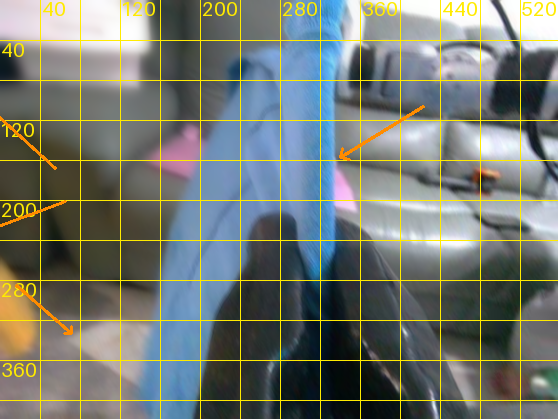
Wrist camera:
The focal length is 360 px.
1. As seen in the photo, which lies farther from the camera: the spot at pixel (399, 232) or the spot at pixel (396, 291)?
The spot at pixel (399, 232).
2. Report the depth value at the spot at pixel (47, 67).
Approx. 92.6 centimetres.
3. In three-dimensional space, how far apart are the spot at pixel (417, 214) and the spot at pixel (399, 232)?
Approx. 13.6 centimetres.
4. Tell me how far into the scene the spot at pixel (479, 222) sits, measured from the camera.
Approx. 105.2 centimetres.
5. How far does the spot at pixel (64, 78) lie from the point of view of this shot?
Approx. 95.6 centimetres.
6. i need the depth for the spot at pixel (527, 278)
Approx. 97.0 centimetres.
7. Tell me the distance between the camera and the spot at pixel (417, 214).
Approx. 105.5 centimetres.
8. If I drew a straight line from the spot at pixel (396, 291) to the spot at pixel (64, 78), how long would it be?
Approx. 114.6 centimetres.
